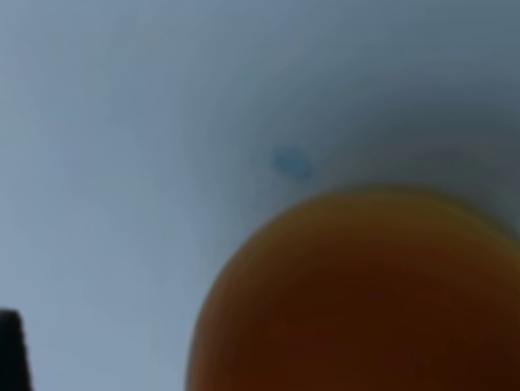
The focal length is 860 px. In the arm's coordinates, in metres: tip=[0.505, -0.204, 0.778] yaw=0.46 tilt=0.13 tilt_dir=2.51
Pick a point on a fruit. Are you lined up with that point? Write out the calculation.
Fruit: at (387, 337)
Going straight down, the gripper lands at: (365, 304)
Gap right in the image ~ 0.004 m
Gap up in the image ~ -0.004 m
Image right, in the arm's axes = (cos(yaw), sin(yaw)) = (cos(0.46), sin(0.46)) = (0.896, 0.444)
Image up, in the arm's axes = (-sin(yaw), cos(yaw)) = (-0.444, 0.896)
Move = gap right * image right + gap up * image up = 0.004 * (0.896, 0.444) + (-0.004) * (-0.444, 0.896) = (0.005, -0.002) m
Target = tip + move = (0.505, -0.204) + (0.005, -0.002) = (0.510, -0.206) m
Distance to move = sqrt(0.005**2 + (-0.002)**2) = 0.005 m
Lined up (within 0.02 m)? 0.005 < 0.02, so yes
